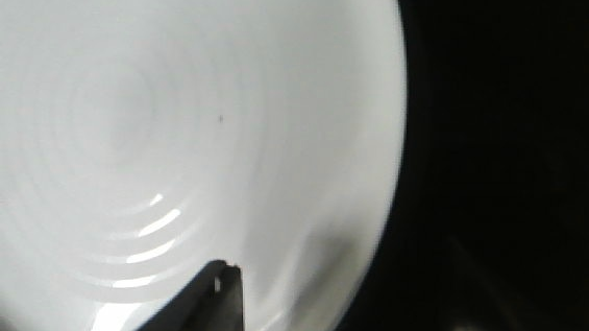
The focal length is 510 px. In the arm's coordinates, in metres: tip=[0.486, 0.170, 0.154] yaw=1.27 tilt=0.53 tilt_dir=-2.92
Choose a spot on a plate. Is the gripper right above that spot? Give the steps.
Plate: at (202, 66)
Spot straight below the gripper: (346, 291)
Gap right in the picture ≈ -0.044 m
Gap up in the picture ≈ 0.060 m
Picture right, in the arm's axes = (cos(yaw), sin(yaw)) = (cos(1.27), sin(1.27)) = (0.296, 0.955)
Picture up, in the arm's axes = (-sin(yaw), cos(yaw)) = (-0.955, 0.296)
Move = gap right * picture right + gap up * picture up = -0.044 * (0.296, 0.955) + 0.060 * (-0.955, 0.296) = (-0.070, -0.024) m
Target = tip + move = (0.486, 0.170) + (-0.070, -0.024) = (0.416, 0.146) m
Length of the move = sqrt((-0.070)^2 + (-0.024)^2) = 0.074 m
Lined up (within 0.02 m)? 0.074 >= 0.02, so no
